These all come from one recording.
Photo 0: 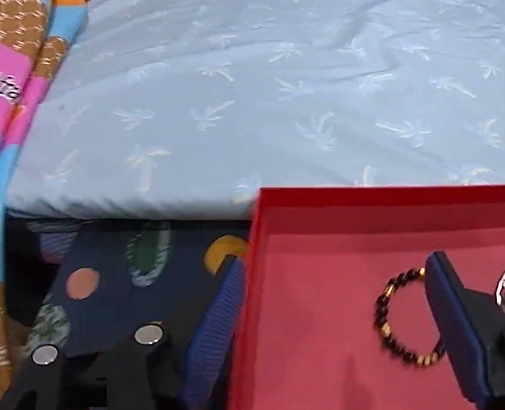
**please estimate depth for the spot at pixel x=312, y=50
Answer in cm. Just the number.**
43.7

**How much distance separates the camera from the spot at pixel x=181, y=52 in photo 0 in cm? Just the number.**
45.8

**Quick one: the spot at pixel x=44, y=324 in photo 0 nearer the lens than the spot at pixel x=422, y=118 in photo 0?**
Yes.

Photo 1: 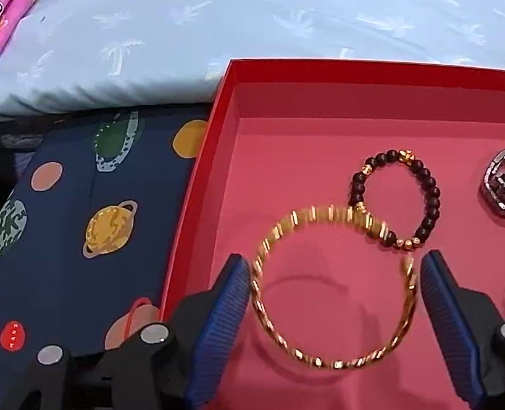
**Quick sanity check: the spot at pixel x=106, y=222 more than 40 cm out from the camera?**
No.

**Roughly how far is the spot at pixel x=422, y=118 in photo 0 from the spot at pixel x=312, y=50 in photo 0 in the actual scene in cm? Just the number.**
18.1

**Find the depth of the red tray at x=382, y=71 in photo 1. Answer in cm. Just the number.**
22.6

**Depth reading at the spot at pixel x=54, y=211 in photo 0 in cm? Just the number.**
30.4

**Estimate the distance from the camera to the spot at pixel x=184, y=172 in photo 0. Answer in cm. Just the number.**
30.1

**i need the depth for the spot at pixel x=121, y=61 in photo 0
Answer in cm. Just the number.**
45.7

